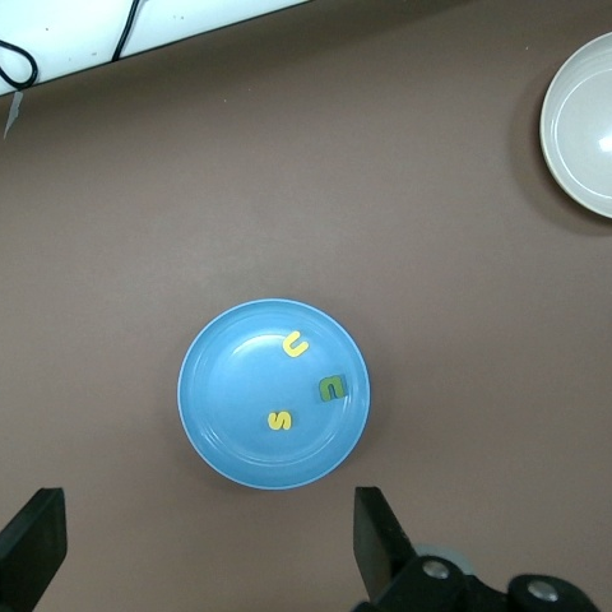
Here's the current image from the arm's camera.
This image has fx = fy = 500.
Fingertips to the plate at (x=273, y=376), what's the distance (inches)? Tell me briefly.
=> It's 14.5 in.
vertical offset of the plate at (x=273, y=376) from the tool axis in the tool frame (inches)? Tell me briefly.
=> The gripper should go 1.6 in down.
